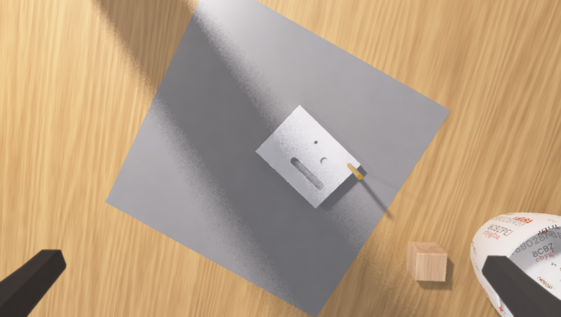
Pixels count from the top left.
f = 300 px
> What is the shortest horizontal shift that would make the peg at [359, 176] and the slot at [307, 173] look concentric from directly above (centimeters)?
4.9
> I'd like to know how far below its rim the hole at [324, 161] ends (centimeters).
0.3
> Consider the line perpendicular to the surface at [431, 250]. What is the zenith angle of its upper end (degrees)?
89
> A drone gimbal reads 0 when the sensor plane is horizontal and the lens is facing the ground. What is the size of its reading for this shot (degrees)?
9
